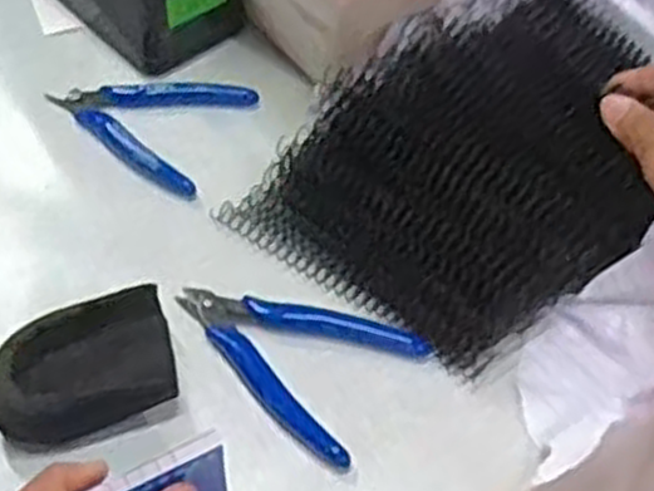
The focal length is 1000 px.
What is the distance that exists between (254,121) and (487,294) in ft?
0.579

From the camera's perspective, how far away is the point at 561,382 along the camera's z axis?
1.585 feet

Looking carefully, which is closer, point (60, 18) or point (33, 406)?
point (33, 406)

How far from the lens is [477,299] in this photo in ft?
1.613

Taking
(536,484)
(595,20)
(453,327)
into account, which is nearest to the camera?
(536,484)

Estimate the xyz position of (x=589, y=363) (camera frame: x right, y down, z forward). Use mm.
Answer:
(127, 57, 489)

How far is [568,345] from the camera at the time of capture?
495 mm

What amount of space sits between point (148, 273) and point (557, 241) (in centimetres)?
20.7

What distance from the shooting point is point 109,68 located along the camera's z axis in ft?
1.980

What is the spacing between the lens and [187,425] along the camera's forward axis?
1.512 feet

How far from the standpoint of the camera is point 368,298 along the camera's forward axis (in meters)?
0.502

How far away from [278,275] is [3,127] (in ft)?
0.636

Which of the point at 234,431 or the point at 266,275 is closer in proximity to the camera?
the point at 234,431

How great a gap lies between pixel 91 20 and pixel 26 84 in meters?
0.062

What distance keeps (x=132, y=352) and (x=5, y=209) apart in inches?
4.98

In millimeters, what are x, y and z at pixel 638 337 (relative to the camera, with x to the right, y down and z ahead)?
(147, 43, 479)

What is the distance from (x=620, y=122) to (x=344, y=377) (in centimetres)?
18.0

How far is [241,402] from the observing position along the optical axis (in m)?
0.470

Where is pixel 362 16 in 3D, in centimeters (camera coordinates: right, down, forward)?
(2.0, -12.8, 55.7)

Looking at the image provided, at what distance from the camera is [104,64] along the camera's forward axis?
60.6 cm

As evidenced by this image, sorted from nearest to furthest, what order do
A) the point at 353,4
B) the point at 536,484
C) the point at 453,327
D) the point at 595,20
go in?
the point at 536,484
the point at 453,327
the point at 353,4
the point at 595,20

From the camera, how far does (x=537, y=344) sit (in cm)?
49.7

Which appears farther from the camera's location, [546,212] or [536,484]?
[546,212]
